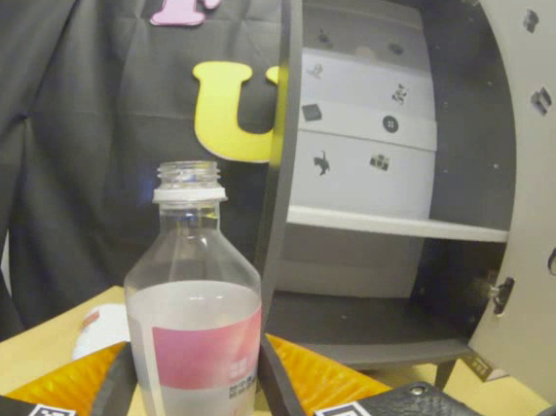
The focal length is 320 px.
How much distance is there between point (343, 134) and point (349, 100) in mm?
92

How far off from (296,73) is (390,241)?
455 mm

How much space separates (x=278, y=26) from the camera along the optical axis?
83.6cm

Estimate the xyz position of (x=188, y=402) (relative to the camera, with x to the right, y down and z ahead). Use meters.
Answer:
(-0.030, 0.094, 0.104)

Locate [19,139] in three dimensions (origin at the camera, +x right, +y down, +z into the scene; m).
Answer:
(-0.748, -0.226, 0.664)

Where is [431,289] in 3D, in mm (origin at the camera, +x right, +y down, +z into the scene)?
(323, 186, 563)

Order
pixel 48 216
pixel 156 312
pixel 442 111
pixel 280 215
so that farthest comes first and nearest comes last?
pixel 48 216
pixel 442 111
pixel 280 215
pixel 156 312

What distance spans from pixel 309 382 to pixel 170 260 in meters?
0.08

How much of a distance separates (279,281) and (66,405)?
586 mm

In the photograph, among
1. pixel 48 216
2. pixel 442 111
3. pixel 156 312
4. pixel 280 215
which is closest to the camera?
pixel 156 312

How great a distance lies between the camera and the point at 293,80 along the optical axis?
1.075 feet

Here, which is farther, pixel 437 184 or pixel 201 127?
pixel 201 127

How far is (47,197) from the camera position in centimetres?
73.2

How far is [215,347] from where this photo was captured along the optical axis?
104 millimetres

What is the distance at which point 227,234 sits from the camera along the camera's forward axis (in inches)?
31.71

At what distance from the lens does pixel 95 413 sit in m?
0.07

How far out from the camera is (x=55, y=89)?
707mm

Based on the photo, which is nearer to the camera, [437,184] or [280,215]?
[280,215]

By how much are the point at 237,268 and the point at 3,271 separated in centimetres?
107.8

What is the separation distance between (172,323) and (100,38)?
107.9 cm

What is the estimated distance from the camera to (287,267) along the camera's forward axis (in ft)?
2.08

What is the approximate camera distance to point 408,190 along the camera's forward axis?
0.66 m

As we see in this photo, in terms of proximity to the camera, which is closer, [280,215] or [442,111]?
[280,215]
